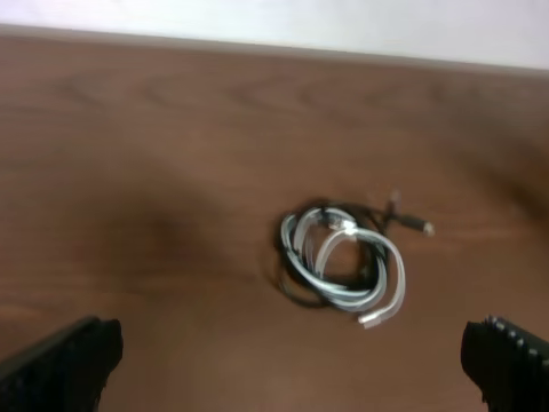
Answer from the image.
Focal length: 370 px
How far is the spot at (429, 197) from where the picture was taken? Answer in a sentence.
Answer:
Along the camera's viewing axis, the spot at (429, 197) is 47.6 centimeters out.
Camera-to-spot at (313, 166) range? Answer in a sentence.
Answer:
The spot at (313, 166) has a depth from the camera of 45.4 centimeters.
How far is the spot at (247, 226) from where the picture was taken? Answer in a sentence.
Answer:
From the lens, the spot at (247, 226) is about 38.8 centimeters away.
